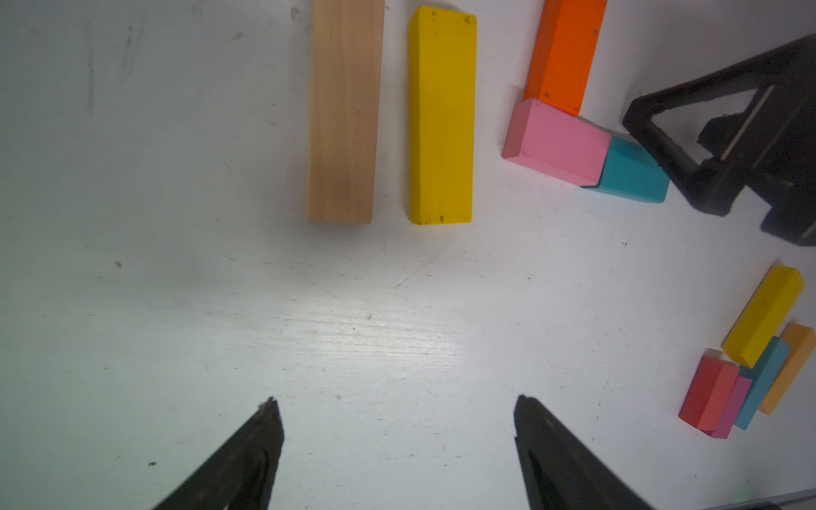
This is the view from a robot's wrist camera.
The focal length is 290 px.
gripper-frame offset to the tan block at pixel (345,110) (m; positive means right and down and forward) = [-0.025, -0.083, 0.072]
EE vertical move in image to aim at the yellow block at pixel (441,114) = up
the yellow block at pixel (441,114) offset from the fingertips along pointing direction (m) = 0.085
